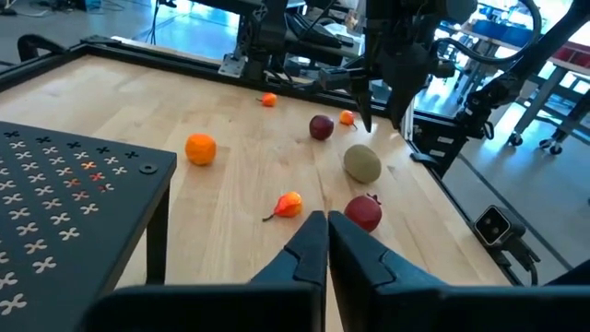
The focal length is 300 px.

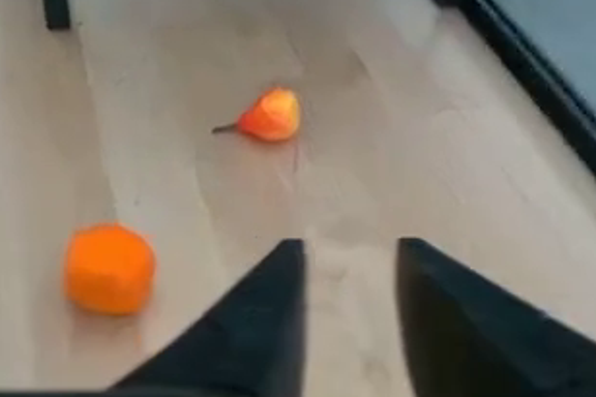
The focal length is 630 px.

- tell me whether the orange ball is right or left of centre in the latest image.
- left
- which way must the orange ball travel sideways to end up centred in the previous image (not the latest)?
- right
